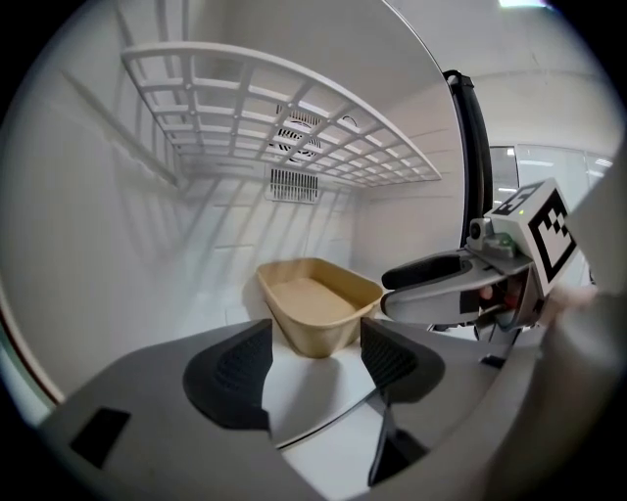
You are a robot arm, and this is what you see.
Which would the camera see as farther away: the spot at column 337, row 245 or the spot at column 291, row 258? -> The spot at column 337, row 245
Is it the spot at column 384, row 330 or the vent near column 294, row 181 that's farther from the camera? -> The vent near column 294, row 181
What's the depth to the spot at column 398, row 193? -> Approximately 259 mm
Need depth of the spot at column 257, row 224 from the camera. -> Approximately 219 mm
What's the distance to the spot at column 188, row 283 from the camera position? -> Approximately 172 mm
